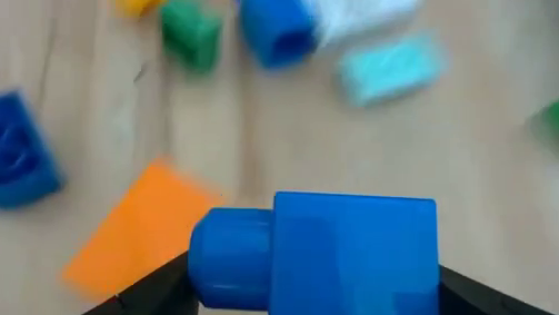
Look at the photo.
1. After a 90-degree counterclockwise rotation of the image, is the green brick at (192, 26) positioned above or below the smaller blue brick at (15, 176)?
above
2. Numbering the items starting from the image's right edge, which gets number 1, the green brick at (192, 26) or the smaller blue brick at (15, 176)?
the green brick
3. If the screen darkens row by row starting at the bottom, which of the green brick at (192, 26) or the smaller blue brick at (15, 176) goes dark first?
the smaller blue brick
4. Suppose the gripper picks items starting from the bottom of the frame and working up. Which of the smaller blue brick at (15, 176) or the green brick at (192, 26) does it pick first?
the smaller blue brick
